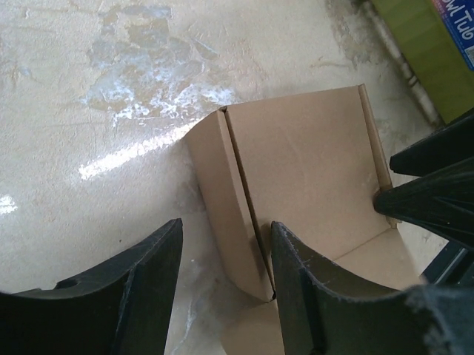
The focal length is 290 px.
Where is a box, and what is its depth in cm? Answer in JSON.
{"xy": [297, 160], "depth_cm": 16.2}
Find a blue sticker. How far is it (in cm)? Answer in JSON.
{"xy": [456, 12], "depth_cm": 22.8}
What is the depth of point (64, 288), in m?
0.067
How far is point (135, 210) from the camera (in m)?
0.178
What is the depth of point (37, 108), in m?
0.160
